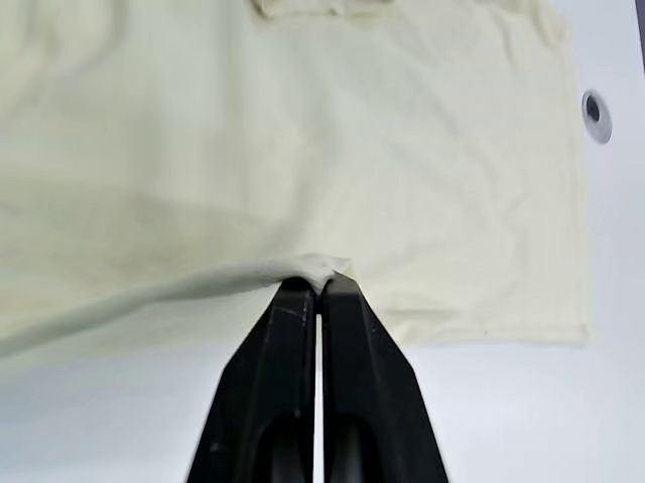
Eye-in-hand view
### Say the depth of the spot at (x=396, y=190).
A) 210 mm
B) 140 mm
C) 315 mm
A

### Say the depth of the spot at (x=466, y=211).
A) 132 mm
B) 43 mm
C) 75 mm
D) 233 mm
D

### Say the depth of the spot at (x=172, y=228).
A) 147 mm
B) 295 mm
A

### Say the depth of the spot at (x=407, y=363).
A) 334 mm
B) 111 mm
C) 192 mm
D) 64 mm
D

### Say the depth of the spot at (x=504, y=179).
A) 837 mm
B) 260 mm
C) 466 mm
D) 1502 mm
B

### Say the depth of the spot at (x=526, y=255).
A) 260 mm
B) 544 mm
A

